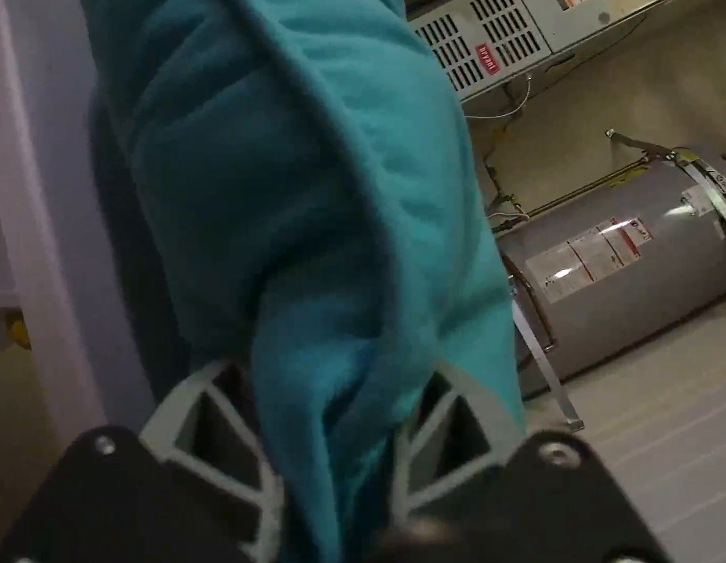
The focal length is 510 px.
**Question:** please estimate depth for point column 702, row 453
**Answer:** about 1.30 m

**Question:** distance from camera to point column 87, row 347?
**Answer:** about 0.15 m

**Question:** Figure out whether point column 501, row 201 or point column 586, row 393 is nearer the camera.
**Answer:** point column 586, row 393

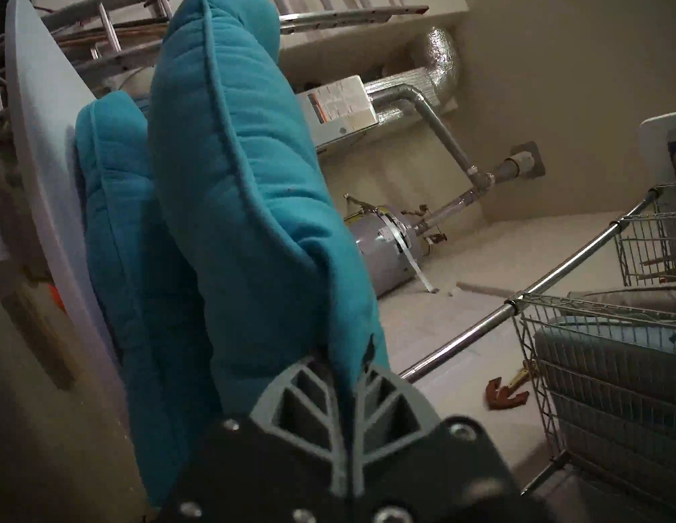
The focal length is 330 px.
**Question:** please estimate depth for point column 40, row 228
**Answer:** about 0.25 m

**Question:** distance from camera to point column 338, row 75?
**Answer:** about 2.63 m

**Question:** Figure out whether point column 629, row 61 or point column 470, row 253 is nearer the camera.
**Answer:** point column 629, row 61

